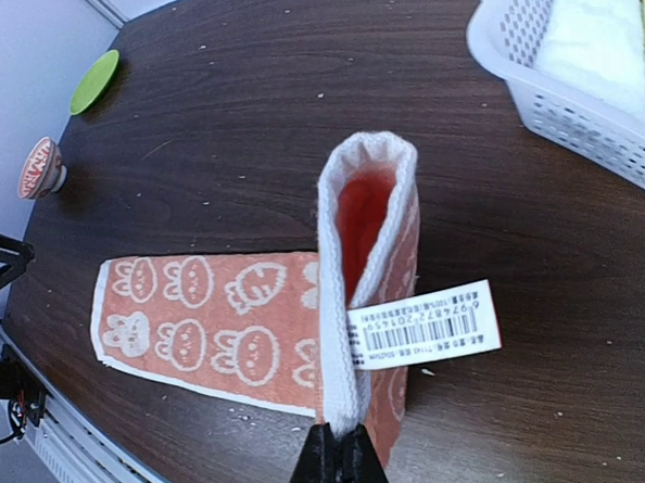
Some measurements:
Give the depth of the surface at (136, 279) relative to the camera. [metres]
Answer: 0.36
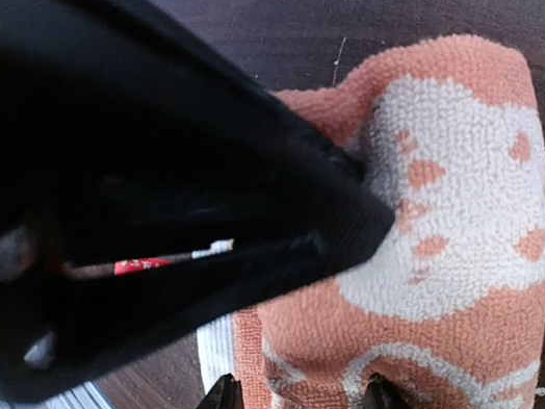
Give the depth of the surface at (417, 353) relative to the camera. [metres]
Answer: 0.07
